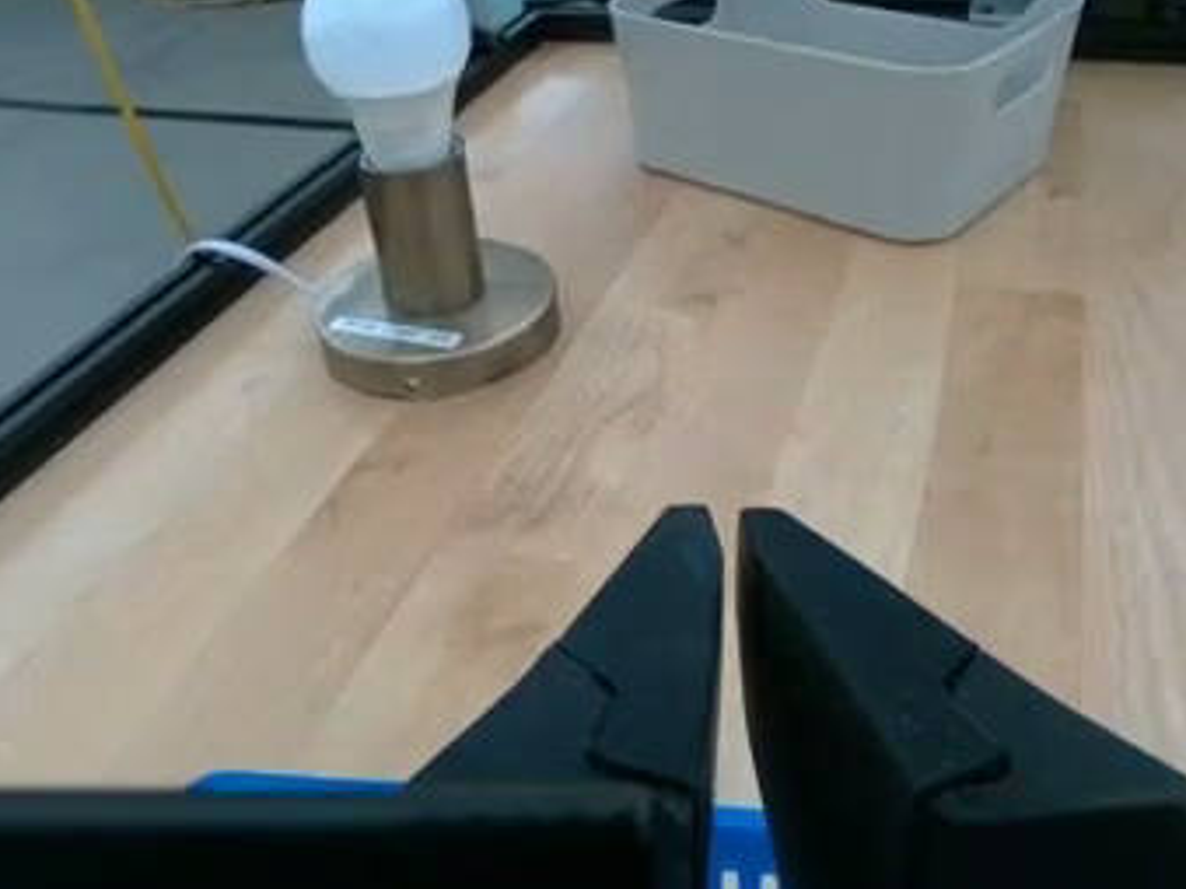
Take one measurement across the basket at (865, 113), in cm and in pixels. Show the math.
Physical size ~ 20.4 cm
Edges: (623, 66), (1050, 123)
Size in the image = sqrt((1050 - 623)**2 + (123 - 66)**2) = 431 px
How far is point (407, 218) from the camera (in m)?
0.427
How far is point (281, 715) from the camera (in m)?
0.311
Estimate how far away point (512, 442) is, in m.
0.406
